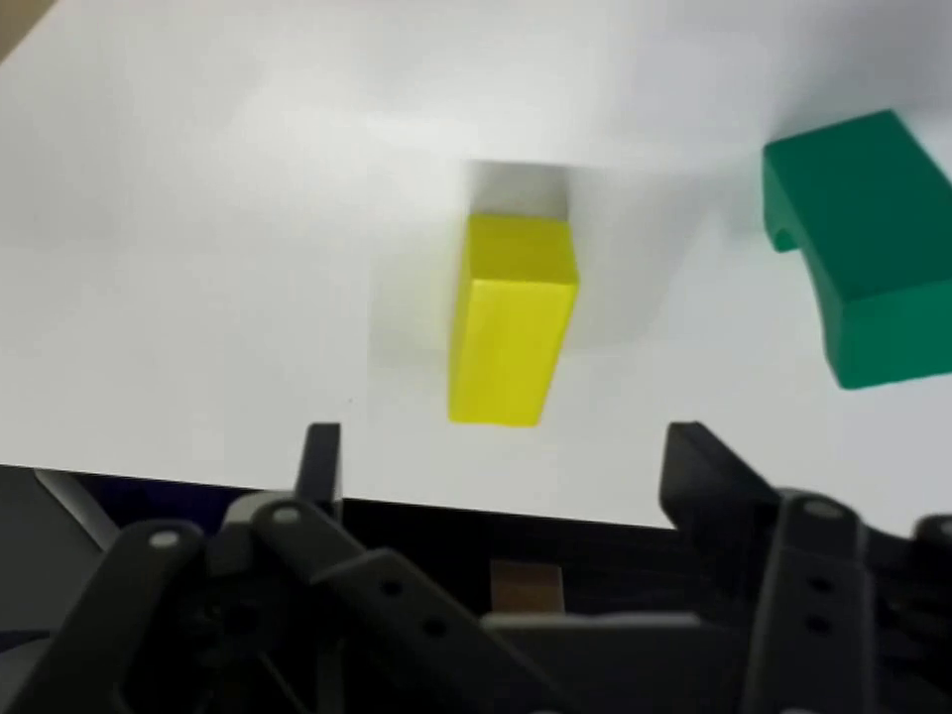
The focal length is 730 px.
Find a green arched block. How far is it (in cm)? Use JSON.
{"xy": [893, 228], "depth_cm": 15.5}
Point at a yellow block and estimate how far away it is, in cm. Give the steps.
Position in the image: (511, 341)
Opposite edges: (501, 424), (527, 216)
Apparent span = sqrt((527 - 501)**2 + (424 - 216)**2) = 210 px
True span ~ 6.3 cm
Depth = focal length * true span / apparent span = 730 * 6.3 / 210 = 21.9 cm
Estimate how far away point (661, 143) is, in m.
0.19
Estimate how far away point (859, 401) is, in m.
0.26
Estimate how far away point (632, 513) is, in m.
0.32
